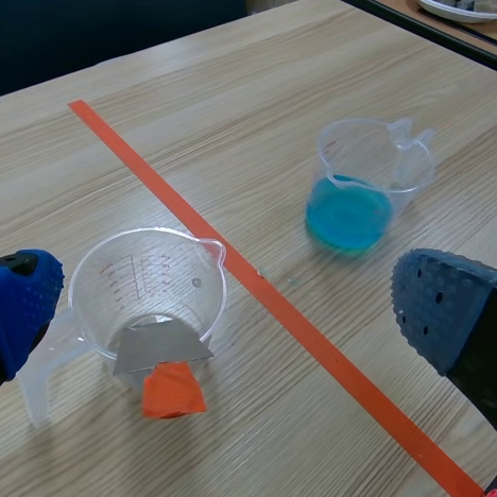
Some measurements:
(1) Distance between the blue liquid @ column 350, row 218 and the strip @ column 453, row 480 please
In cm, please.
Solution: 20 centimetres
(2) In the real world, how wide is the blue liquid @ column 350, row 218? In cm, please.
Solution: 7 centimetres
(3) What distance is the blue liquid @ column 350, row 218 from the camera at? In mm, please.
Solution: 353 millimetres
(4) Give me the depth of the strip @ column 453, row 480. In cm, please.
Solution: 27 centimetres
